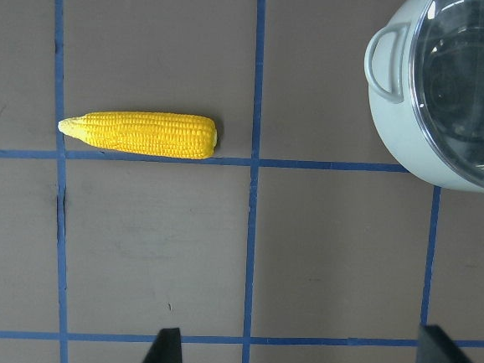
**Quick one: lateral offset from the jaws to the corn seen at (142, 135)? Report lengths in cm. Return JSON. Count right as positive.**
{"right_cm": -15.2}

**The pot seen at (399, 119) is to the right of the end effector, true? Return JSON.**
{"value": true}

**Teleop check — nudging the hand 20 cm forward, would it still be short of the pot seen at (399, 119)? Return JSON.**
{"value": true}

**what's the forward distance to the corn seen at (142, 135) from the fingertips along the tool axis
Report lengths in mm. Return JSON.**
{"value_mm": 289}

